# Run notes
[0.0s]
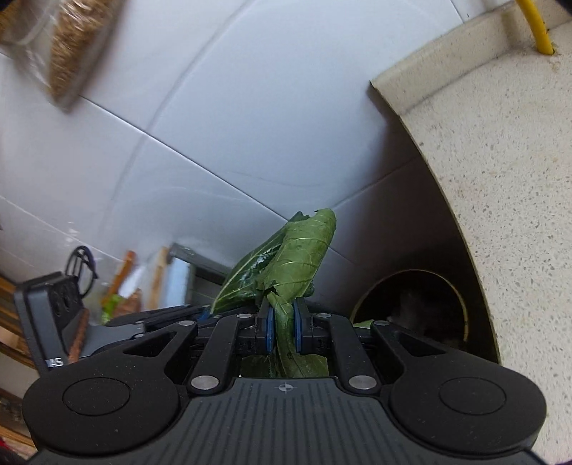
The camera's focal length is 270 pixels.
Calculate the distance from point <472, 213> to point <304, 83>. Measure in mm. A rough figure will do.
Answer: 172 millimetres
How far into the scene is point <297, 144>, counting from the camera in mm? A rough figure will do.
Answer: 260 millimetres
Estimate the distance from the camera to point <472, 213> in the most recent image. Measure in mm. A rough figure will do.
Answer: 144 millimetres
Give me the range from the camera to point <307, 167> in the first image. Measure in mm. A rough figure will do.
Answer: 285 millimetres
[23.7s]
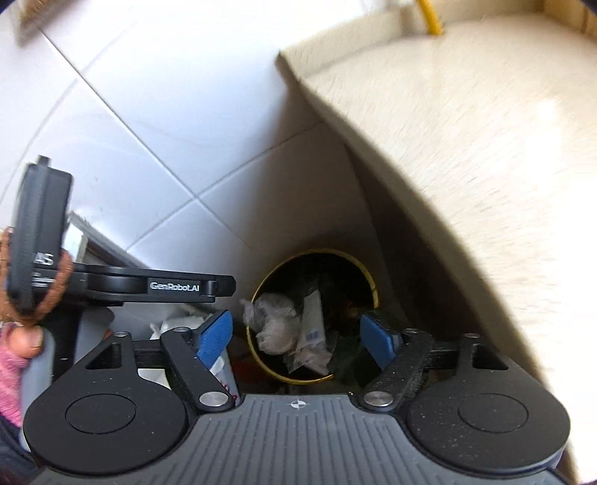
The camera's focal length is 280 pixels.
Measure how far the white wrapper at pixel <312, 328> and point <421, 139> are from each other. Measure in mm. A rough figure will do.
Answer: 310 millimetres
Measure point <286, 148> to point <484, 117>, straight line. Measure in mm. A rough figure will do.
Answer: 233 millimetres
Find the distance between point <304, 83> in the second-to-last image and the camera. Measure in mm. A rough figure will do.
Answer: 205 millimetres
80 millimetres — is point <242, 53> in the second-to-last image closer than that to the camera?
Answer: nope
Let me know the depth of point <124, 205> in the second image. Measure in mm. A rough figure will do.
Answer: 298 millimetres
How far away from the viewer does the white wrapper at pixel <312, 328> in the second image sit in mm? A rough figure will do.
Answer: 408 millimetres
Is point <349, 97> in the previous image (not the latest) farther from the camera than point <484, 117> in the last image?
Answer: yep
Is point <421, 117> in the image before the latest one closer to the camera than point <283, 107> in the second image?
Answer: yep
